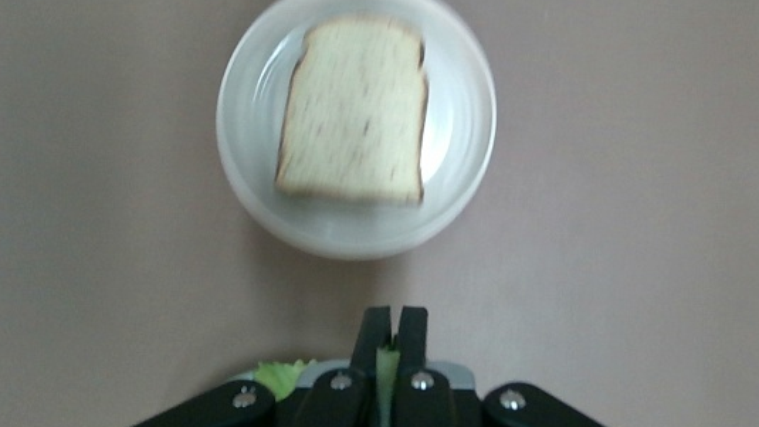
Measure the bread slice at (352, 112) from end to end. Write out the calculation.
Real size ≈ 13.7 cm
Edge pixels: (348, 199), (358, 15)
Size in pixels = √((358 − 348)² + (199 − 15)²) = 184 px
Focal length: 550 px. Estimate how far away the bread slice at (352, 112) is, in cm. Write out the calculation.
Depth = focal length × real size / size in pixels = 550 × 13.7 / 184 = 41.0 cm
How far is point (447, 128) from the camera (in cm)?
41.0
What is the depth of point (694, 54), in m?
0.439
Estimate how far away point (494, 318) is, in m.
0.414
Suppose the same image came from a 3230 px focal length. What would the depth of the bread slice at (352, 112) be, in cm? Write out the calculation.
Depth = focal length × real size / size in pixels = 3230 × 13.7 / 184 = 240.5 cm
